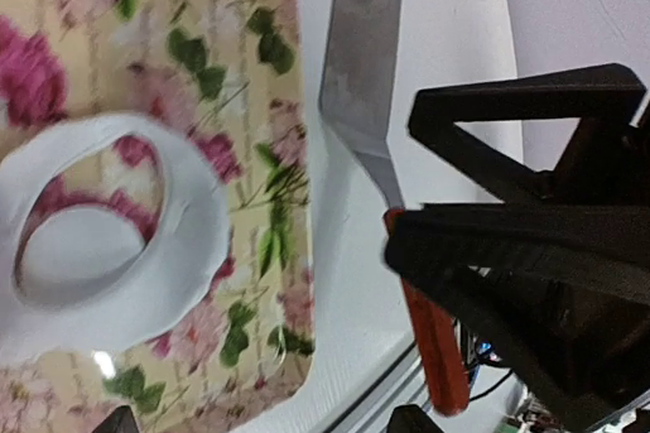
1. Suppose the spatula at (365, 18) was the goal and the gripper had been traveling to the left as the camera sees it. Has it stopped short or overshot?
overshot
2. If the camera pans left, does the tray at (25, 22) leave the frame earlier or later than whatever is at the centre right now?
later
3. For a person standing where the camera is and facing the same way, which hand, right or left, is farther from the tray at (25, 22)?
right
